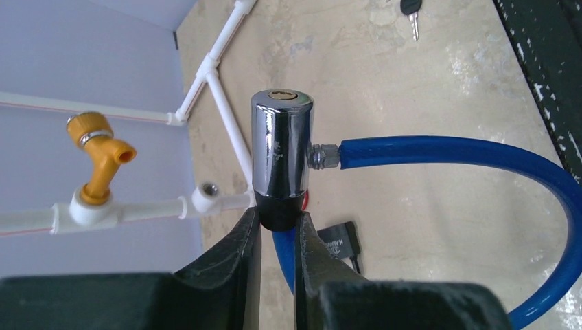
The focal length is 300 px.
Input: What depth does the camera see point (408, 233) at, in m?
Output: About 0.374 metres.
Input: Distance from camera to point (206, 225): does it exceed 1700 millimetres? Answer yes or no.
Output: No.
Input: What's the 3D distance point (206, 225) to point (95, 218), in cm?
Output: About 41.0 centimetres.
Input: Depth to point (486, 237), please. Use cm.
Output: About 31.5 centimetres.
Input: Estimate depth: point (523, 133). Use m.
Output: About 0.295 metres.
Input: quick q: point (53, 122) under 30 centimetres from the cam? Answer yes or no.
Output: No.
